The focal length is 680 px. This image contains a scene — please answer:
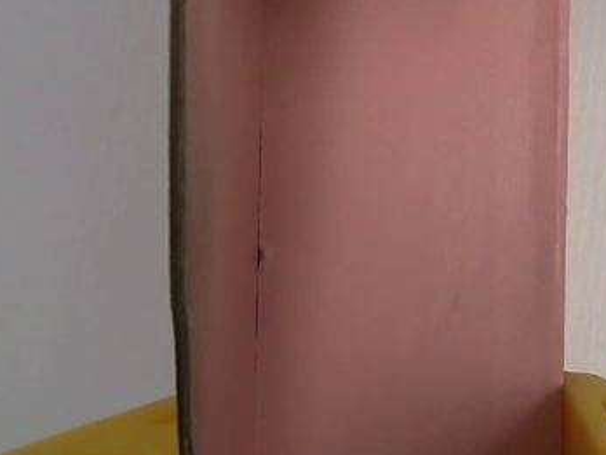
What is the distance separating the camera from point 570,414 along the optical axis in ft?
0.262

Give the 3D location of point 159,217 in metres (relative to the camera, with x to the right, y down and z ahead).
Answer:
(-0.042, -0.004, 0.208)

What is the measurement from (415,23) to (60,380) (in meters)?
0.180

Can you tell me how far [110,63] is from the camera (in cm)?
20.9

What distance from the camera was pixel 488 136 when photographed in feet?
0.265

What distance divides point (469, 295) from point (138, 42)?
155 mm

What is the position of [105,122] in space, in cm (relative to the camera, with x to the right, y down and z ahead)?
(-5.9, -3.2, 21.1)

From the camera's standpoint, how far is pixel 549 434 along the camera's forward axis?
0.083m

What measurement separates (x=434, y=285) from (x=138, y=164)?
14.5 cm

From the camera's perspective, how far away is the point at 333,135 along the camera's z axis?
0.080 metres

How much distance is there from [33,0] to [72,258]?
80 millimetres

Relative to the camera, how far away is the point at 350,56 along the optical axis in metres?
0.079

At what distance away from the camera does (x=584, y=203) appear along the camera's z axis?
0.175 metres

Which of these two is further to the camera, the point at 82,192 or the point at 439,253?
the point at 82,192

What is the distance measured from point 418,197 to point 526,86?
0.019m

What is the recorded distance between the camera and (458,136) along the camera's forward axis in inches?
3.18

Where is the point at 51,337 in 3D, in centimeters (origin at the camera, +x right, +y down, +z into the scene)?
(-7.6, 3.3, 22.1)

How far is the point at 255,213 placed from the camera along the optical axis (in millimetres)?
81

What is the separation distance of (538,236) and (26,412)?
19.0cm

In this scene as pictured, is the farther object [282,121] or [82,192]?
[82,192]
